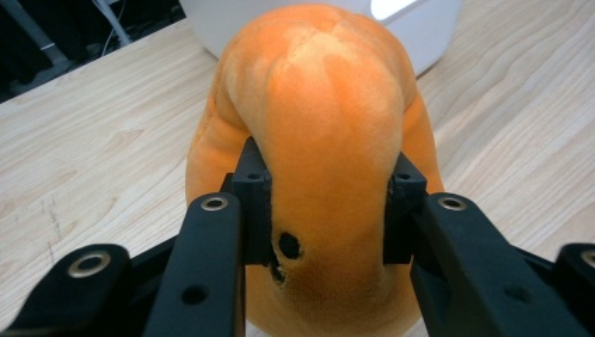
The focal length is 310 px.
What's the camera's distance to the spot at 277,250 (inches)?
3.4in or so.
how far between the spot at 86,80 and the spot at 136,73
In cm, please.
Estimated: 6.6cm.
